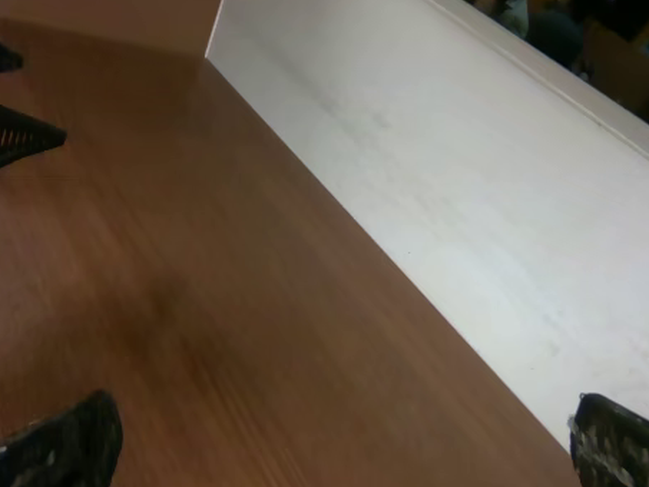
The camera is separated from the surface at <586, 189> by 22.9 inches.
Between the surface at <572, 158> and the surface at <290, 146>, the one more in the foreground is the surface at <572, 158>.
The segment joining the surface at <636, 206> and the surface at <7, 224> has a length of 28.5 inches.
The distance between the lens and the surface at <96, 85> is 31.7 inches.
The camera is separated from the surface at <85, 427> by 3.3 inches.
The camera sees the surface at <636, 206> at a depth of 21.5 inches.
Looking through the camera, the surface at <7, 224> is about 20.3 inches away.
